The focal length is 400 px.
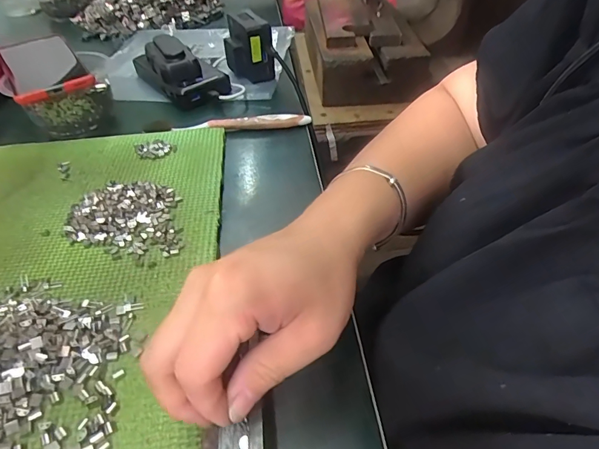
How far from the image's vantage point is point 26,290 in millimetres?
285

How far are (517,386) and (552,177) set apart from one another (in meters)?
0.09

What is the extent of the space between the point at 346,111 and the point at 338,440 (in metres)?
0.38

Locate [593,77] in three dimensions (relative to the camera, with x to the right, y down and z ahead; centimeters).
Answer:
(13.9, -7.0, 18.9)

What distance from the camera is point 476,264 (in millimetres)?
167

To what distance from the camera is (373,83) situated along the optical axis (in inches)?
19.18

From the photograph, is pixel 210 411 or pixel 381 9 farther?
pixel 381 9

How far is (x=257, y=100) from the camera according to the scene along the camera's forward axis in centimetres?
50.1

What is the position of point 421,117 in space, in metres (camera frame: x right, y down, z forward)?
(0.095, -0.084, 0.314)

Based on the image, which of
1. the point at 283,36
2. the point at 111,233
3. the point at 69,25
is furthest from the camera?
the point at 69,25

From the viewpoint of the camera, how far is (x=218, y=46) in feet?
2.10

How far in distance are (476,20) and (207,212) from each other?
0.43 m

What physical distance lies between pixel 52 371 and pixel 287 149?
0.29m

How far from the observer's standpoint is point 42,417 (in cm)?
21.9

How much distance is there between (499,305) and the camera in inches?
6.30

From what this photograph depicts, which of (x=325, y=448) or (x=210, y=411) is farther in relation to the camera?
(x=325, y=448)

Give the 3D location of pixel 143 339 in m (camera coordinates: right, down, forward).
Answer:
(-0.098, 0.072, 0.251)

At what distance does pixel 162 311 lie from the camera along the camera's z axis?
0.881ft

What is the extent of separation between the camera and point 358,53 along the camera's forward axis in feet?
1.56

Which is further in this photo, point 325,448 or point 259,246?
point 325,448

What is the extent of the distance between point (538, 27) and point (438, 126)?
85mm

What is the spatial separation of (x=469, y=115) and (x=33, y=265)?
0.34m

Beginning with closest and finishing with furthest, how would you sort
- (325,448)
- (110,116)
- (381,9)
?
(325,448)
(110,116)
(381,9)
